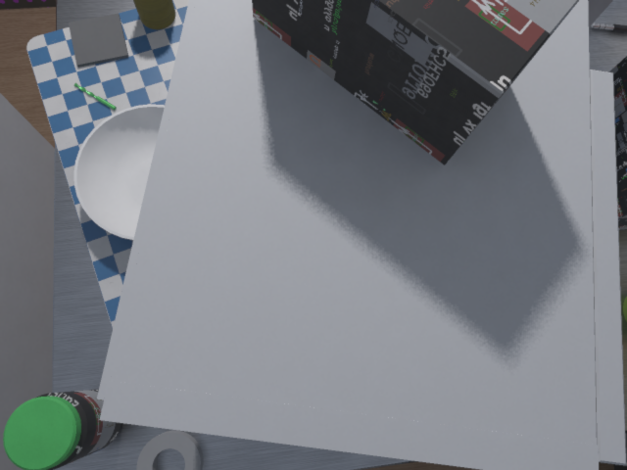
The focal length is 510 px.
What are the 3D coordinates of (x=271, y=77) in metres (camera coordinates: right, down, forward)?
(-0.023, -0.087, 0.284)

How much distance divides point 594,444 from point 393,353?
0.339 ft

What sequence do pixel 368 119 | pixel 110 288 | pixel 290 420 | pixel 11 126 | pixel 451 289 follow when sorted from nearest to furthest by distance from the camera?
pixel 290 420
pixel 451 289
pixel 368 119
pixel 110 288
pixel 11 126

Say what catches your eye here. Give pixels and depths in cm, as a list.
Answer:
- tile (98, 40): 64.6 cm
- jar (57, 430): 41.5 cm

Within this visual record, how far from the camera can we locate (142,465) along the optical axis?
0.510 m

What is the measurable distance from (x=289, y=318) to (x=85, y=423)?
0.285m

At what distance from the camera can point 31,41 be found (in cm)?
64.5

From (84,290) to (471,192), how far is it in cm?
45.6

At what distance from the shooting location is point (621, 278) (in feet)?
2.024

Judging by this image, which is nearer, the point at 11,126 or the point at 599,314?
the point at 599,314

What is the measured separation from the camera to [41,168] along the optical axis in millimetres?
1008

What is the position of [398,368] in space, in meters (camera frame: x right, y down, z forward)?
(0.041, 0.064, 0.247)

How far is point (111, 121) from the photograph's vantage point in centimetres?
58.2

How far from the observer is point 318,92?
28.3 centimetres

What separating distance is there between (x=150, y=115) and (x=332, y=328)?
438mm

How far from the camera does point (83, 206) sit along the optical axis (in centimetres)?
55.0

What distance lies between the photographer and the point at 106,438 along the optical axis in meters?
0.494

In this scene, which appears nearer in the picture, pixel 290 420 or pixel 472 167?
pixel 290 420
